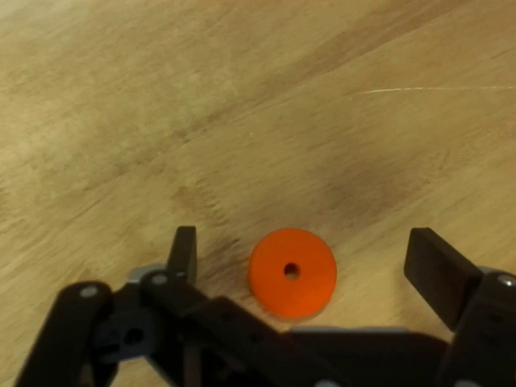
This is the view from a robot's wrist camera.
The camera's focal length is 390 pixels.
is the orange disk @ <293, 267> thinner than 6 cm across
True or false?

True

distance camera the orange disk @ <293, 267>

17.1 cm

